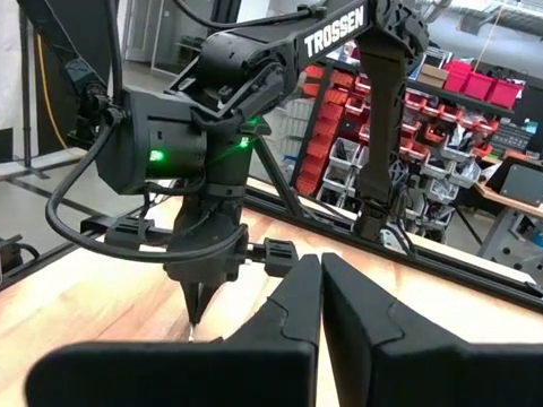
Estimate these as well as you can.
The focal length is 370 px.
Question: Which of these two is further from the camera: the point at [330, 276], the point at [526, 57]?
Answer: Seen from the camera, of the point at [330, 276] and the point at [526, 57] the further one is the point at [526, 57].

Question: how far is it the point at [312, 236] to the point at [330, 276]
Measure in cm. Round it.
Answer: The distance separating the point at [312, 236] and the point at [330, 276] is roughly 59 cm.

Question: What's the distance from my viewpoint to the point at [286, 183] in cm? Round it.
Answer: The distance between the lens and the point at [286, 183] is 68 cm.

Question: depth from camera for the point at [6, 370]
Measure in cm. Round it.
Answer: The camera depth at the point at [6, 370] is 29 cm.

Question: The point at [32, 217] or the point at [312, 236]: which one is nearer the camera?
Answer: Between the point at [312, 236] and the point at [32, 217], the nearer to the camera turns out to be the point at [312, 236].

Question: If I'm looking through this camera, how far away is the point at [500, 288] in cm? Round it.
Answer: Along the camera's viewing axis, the point at [500, 288] is 64 cm out.

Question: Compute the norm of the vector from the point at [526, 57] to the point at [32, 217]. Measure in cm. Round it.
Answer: A straight line from the point at [526, 57] to the point at [32, 217] would be 475 cm long.

